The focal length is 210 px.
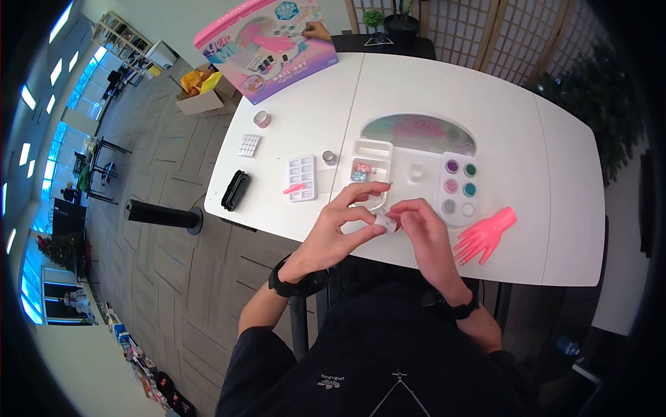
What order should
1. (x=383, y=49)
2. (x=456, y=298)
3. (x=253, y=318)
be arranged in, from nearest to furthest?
1. (x=456, y=298)
2. (x=253, y=318)
3. (x=383, y=49)

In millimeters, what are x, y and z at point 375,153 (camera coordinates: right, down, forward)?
(104, -113, 467)

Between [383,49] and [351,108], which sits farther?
[383,49]

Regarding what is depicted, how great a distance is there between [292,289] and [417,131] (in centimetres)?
41.0

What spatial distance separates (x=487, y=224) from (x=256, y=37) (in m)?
0.707

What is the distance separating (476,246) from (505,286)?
0.163 m

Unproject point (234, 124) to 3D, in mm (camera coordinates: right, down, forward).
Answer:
(-314, -261, 623)

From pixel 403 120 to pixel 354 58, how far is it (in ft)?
1.038

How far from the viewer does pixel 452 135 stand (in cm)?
40.0

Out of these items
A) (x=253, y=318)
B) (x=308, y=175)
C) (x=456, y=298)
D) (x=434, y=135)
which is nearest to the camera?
(x=456, y=298)

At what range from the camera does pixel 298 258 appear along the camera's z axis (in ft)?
1.009

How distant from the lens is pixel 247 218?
554 millimetres

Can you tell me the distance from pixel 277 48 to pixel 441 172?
51.8 cm

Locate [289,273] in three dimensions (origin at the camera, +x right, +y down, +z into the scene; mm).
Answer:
(-63, 107, 314)

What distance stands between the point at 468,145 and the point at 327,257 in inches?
13.65

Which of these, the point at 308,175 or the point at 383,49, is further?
the point at 383,49

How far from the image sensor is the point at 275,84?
571 mm

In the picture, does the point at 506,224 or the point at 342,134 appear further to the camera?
the point at 342,134

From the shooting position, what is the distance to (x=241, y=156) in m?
0.585

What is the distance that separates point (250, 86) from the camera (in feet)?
1.774

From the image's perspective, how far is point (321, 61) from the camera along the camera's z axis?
54.9 centimetres

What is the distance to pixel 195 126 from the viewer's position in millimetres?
1858

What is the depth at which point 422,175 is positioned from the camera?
0.409m
